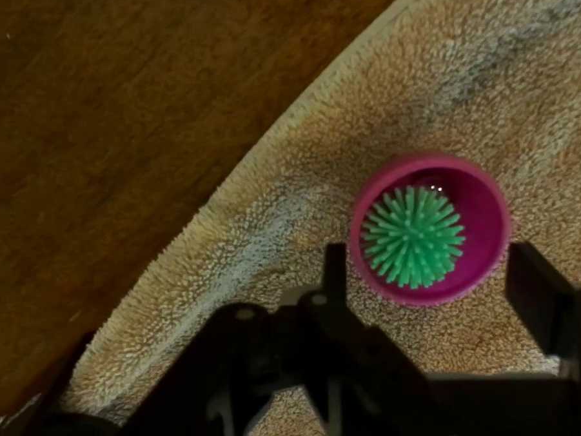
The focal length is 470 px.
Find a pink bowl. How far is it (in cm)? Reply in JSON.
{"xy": [487, 226], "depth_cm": 17.6}
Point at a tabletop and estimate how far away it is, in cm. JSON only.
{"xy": [89, 133], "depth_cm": 18.5}
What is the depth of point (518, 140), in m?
0.193
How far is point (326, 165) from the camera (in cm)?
18.7
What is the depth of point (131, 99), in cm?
18.1
